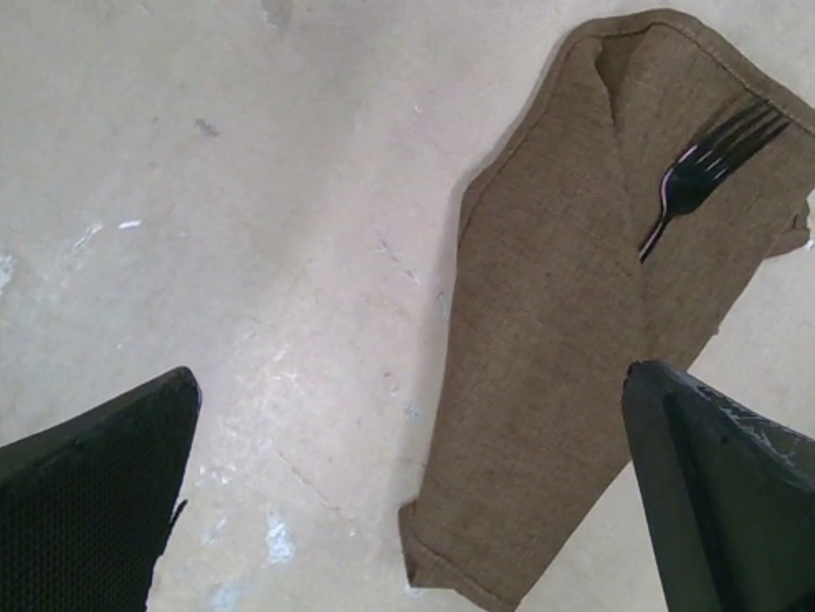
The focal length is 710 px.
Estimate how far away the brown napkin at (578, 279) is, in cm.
31.5
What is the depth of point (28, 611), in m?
0.089
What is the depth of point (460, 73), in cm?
31.8
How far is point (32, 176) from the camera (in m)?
0.297
